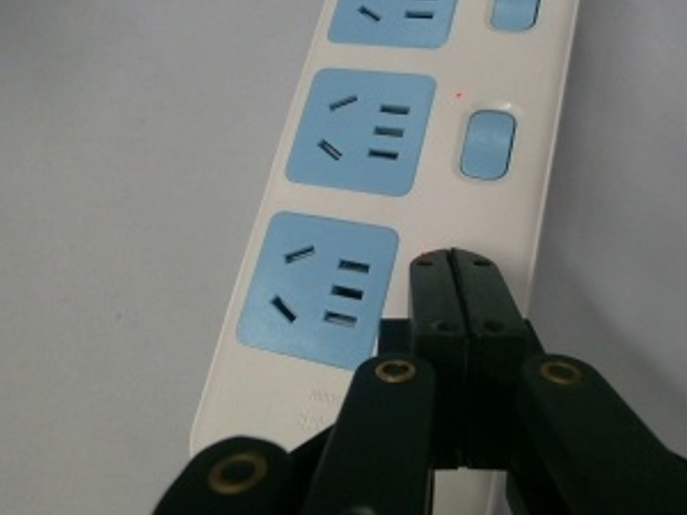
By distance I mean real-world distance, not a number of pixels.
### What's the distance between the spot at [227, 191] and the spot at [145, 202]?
3.2 centimeters

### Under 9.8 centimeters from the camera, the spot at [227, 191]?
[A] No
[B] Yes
A

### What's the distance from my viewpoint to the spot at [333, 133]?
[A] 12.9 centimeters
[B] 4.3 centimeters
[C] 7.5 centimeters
A

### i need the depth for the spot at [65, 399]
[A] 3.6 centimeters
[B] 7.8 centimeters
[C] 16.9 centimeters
C

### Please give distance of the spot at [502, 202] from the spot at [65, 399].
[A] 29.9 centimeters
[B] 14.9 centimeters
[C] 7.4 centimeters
B

